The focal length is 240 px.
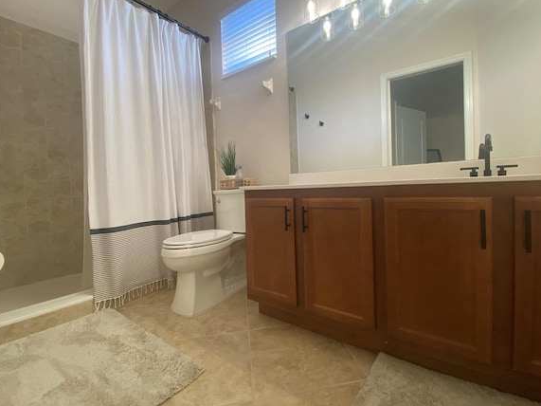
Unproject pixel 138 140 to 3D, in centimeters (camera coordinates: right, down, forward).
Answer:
(-99, -48, 188)

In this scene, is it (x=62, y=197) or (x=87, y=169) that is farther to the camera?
(x=62, y=197)

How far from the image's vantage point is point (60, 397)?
101 centimetres

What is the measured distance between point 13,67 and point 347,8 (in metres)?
2.79

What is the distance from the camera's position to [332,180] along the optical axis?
5.59 ft

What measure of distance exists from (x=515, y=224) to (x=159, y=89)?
230cm

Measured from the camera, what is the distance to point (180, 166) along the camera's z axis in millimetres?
2117

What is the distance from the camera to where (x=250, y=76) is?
2136mm

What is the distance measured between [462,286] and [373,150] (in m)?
0.92

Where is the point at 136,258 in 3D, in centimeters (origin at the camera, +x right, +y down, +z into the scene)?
(-98, 40, 185)

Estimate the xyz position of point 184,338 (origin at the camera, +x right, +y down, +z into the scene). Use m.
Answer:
(-0.46, 0.73, 1.37)

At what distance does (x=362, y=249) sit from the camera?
3.52 ft

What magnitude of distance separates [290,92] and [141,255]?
66.7 inches

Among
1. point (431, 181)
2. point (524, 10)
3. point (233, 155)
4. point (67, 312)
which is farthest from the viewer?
point (233, 155)

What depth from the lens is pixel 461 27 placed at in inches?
49.2

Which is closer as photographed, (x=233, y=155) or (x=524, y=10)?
(x=524, y=10)

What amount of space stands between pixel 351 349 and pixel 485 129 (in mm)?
1312

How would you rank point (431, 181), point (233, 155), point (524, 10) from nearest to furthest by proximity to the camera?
point (431, 181) → point (524, 10) → point (233, 155)

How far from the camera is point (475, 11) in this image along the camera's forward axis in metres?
1.21

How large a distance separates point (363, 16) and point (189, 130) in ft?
5.32

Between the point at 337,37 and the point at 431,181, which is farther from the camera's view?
the point at 337,37

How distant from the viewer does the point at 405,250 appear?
38.6 inches

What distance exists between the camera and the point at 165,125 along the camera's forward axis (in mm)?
2000
